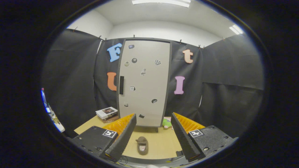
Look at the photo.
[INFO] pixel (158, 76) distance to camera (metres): 0.53
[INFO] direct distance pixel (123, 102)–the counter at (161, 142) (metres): 0.49
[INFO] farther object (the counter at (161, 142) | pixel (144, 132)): pixel (144, 132)
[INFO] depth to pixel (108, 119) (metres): 0.71
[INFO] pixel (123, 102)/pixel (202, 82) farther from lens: pixel (202, 82)
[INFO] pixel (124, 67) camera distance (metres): 0.52
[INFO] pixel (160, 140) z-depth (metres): 0.48
